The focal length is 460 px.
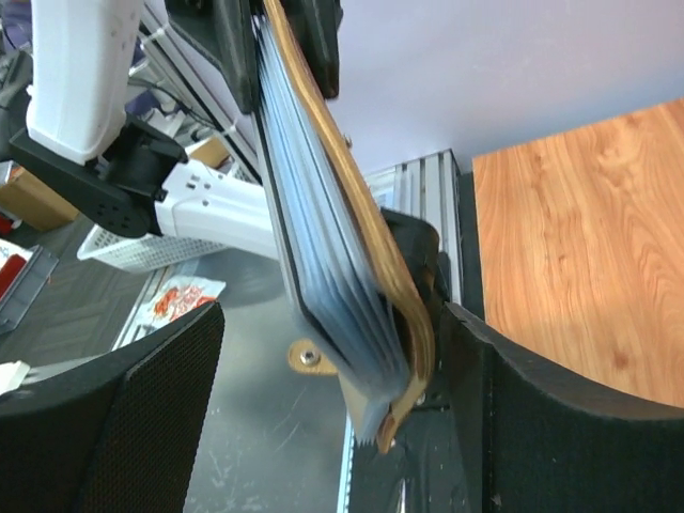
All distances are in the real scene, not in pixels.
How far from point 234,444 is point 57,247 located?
12.010 feet

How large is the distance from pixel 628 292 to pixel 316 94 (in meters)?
0.434

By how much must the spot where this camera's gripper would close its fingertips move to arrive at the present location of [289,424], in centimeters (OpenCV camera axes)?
(-5.5, 16.8, 36.1)

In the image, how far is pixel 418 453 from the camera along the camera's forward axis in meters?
0.425

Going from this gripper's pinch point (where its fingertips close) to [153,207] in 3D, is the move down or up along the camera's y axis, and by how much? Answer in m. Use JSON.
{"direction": "up", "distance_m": 0.062}

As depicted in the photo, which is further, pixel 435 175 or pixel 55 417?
pixel 435 175

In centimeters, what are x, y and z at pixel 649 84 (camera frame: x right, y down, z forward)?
(39.6, -22.1, 57.8)

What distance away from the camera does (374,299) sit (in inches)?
3.94

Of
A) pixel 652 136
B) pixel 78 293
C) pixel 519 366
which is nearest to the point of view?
pixel 519 366

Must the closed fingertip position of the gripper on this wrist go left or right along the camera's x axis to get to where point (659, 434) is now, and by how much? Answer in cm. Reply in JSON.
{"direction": "right", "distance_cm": 3.5}

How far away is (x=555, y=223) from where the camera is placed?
523 millimetres

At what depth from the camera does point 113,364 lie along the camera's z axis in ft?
0.307

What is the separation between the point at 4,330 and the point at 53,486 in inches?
144.18

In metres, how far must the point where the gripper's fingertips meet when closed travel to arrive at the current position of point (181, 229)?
0.311

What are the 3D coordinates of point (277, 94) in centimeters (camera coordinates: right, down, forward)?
(-1.6, -3.9, 11.2)

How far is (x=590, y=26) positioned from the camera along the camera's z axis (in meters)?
0.541

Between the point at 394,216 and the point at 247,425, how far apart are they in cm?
30.5

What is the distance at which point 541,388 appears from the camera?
3.11 inches

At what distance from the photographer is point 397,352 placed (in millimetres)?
107

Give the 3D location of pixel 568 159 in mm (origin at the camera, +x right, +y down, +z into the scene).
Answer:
(288, -123, 577)

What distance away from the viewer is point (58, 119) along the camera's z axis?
352mm

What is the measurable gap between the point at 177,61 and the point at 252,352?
0.401 metres

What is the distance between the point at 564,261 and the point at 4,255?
3.685 meters

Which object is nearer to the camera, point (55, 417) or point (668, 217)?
point (55, 417)

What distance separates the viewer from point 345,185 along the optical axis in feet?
0.331

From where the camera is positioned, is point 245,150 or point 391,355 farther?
point 245,150

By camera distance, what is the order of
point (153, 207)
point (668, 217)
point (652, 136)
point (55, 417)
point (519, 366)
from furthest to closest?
point (652, 136) → point (668, 217) → point (153, 207) → point (519, 366) → point (55, 417)
